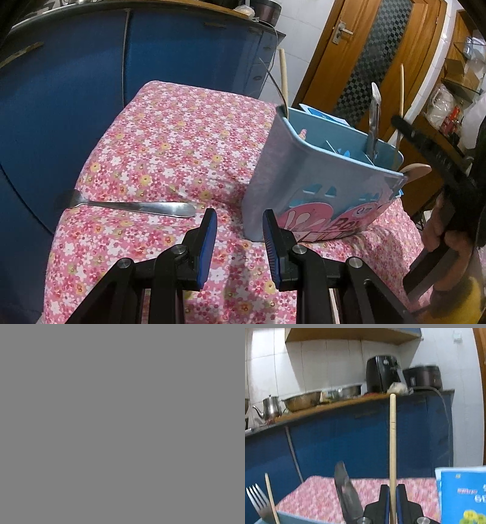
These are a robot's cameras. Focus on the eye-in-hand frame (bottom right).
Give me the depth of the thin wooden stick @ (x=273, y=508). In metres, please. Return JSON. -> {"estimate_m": 0.171}
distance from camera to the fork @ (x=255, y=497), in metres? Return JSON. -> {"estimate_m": 0.167}
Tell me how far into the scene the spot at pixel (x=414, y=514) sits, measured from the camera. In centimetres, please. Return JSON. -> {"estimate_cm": 7.0}
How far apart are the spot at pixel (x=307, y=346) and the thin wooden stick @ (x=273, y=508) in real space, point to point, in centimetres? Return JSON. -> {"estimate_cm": 116.2}
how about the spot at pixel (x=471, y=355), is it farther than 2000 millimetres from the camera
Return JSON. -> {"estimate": false}
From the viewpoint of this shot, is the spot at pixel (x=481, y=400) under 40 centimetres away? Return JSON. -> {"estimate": false}
